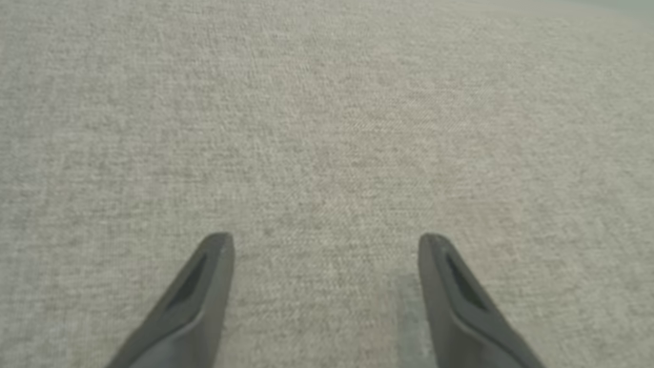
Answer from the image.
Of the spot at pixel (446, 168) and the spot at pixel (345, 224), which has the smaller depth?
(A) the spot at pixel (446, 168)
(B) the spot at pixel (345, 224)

B

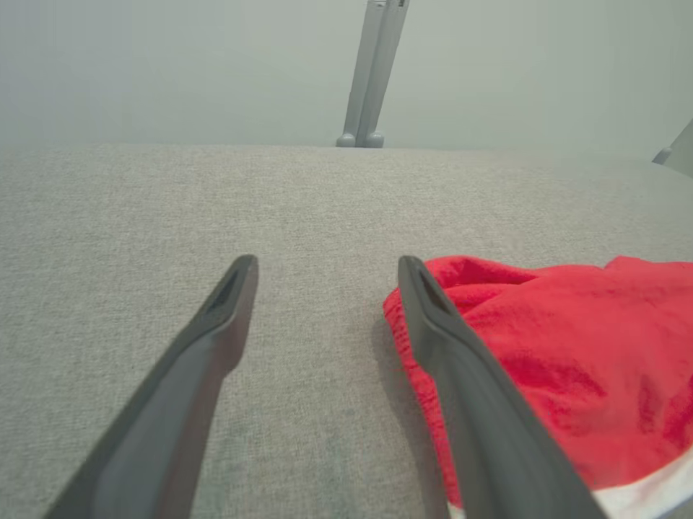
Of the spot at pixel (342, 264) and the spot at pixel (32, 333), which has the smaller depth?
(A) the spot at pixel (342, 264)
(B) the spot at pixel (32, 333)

B

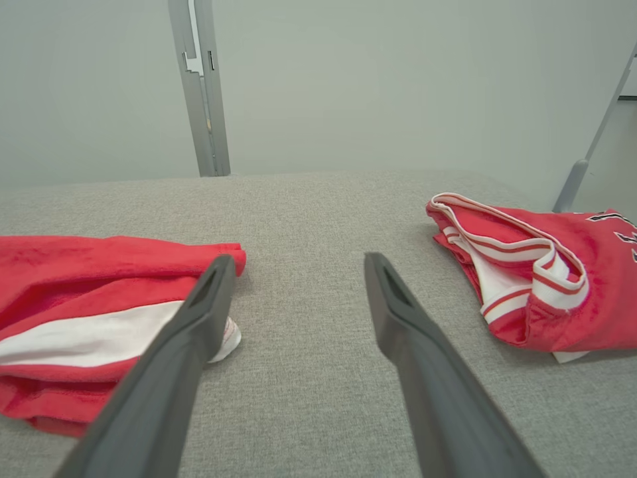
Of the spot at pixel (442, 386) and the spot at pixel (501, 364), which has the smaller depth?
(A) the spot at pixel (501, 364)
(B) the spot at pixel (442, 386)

B

